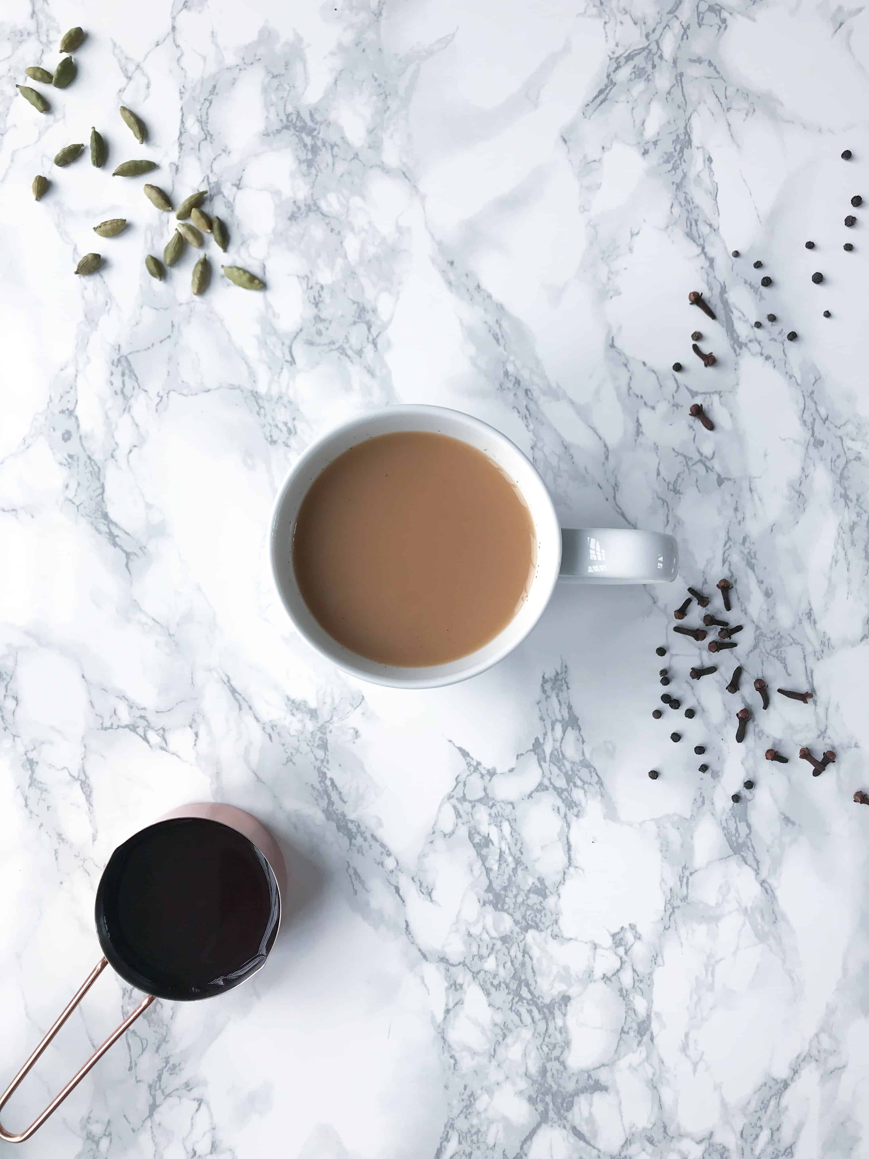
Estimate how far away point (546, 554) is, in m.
0.504
